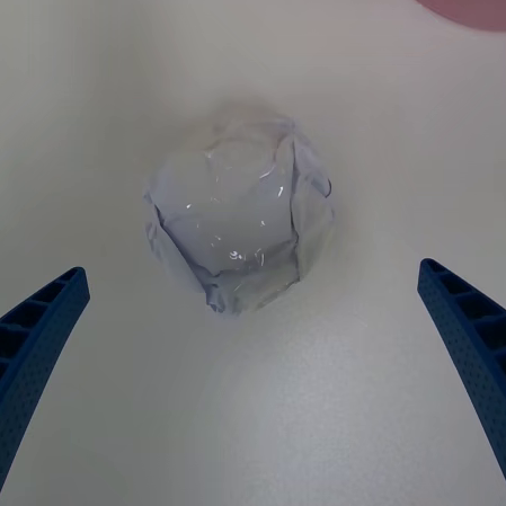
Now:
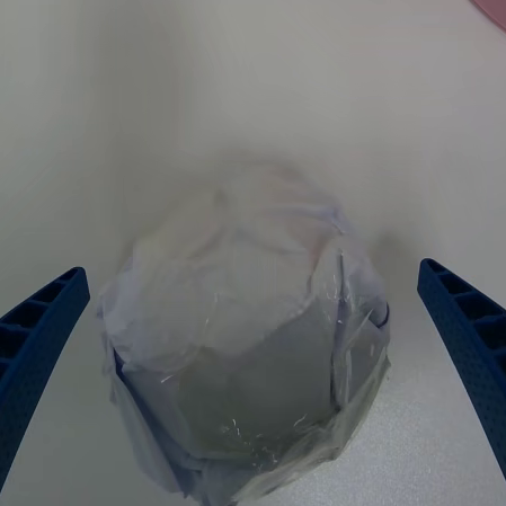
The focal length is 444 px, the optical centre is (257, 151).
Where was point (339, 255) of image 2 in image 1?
[292, 141]
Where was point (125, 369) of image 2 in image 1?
[166, 221]
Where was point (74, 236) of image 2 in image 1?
[115, 171]
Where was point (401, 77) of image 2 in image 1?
[348, 44]
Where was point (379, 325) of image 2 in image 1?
[325, 195]
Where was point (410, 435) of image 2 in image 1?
[364, 295]
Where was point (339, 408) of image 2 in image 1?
[298, 235]
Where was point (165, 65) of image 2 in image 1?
[172, 46]
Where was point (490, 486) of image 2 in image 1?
[421, 324]
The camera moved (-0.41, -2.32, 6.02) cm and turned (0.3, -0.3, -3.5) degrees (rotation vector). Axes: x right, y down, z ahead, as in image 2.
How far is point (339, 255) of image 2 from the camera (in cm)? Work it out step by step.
In image 1: (292, 141)
Lens distortion: small
Corrected for the turn = (292, 141) rotated by (-0.3, 0.3, 3.5) degrees = (295, 146)
Shift in y = 146 − 255 = -109 px
Pixels from centre = 146 − 151 = -5 px
Depth = (focal length × move down − pixels from centre × move ahead) / shift = (444 × (-2.32) − (-5) × 6.02) / (-109) = (-1030.08 − (-30.1)) / (-109) = -999.98 / (-109) = 9.2 cm
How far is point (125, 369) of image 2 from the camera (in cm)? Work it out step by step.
In image 1: (166, 221)
Lens distortion: small
Corrected for the turn = (166, 221) rotated by (-0.3, 0.3, 3.5) degrees = (164, 218)
Shift in y = 218 − 369 = -151 px
Pixels from centre = 218 − 151 = 67 px
Depth = (focal length × move down − pixels from centre × move ahead) / shift = (444 × (-2.32) − 67 × 6.02) / (-151) = (-1030.08 − 403.34) / (-151) = -1433.42 / (-151) = 9.5 cm
